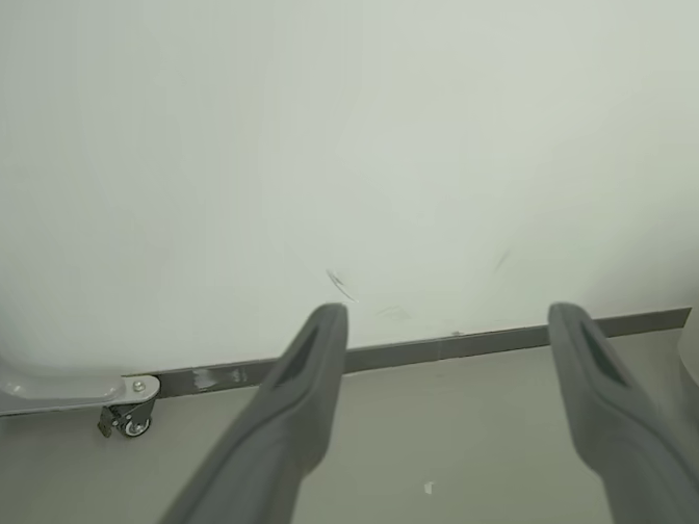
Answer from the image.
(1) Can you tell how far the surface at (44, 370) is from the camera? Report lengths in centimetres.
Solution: 75.3
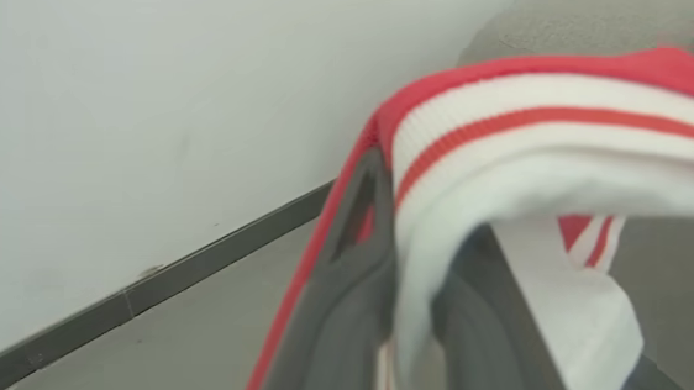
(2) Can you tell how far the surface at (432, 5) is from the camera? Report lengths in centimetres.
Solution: 76.3
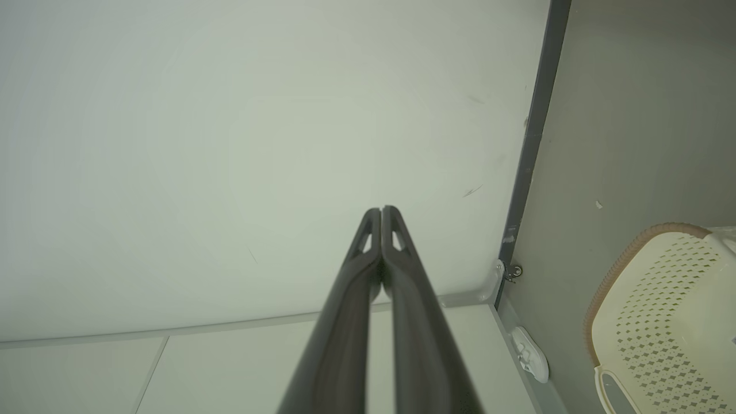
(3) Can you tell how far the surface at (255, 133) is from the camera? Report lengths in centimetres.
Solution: 62.0
